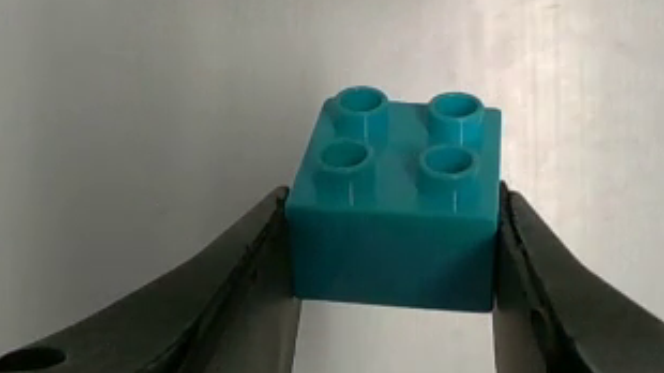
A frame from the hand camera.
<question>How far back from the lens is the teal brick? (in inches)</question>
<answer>around 4.8 inches</answer>
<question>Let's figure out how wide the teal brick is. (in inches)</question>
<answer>around 1.2 inches</answer>
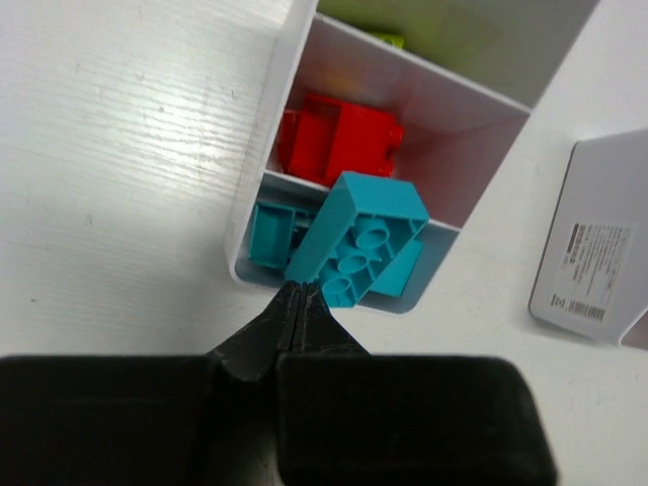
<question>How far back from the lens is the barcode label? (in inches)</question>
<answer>around 10.7 inches</answer>
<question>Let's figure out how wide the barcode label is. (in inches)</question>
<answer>around 1.6 inches</answer>
